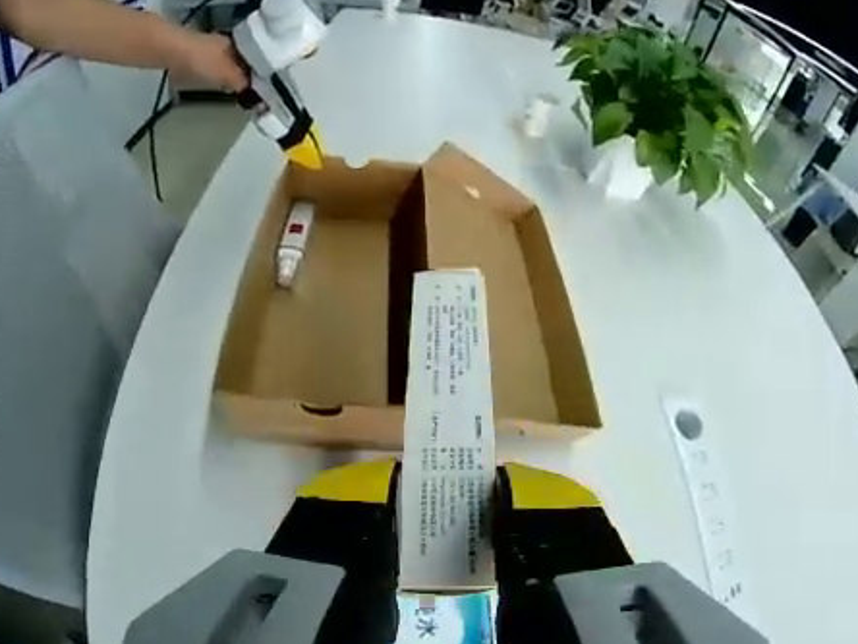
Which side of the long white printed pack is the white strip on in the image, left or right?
Right

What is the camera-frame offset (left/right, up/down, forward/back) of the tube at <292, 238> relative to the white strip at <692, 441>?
Left 17.4 in, up 8.9 in, forward 1.4 in

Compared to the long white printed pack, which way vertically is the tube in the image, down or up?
Up

